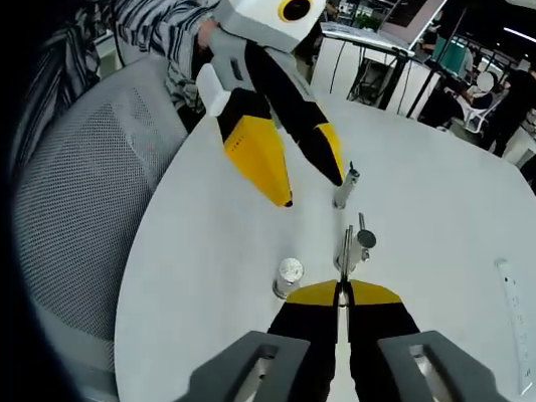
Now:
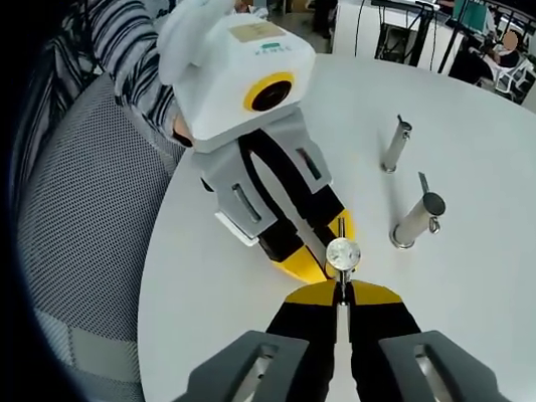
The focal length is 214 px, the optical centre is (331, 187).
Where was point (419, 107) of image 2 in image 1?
[377, 150]
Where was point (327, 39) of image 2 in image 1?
[309, 66]
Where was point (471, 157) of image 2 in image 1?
[418, 198]
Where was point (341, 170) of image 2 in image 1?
[300, 200]
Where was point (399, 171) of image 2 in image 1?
[347, 209]
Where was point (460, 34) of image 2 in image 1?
[436, 74]
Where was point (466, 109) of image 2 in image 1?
[423, 152]
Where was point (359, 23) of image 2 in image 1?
[341, 55]
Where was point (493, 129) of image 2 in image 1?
[447, 172]
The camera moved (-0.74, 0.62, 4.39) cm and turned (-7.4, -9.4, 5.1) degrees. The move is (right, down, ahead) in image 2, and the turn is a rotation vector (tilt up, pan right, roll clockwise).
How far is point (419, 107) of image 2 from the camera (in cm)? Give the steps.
Match in image 1: (377, 150)
Lens distortion: too large to triangulate
Depth by eye ≈ 32.8 cm
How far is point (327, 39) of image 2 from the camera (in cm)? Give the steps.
Match in image 1: (309, 66)
Lens distortion: too large to triangulate
Depth by eye ≈ 258.5 cm
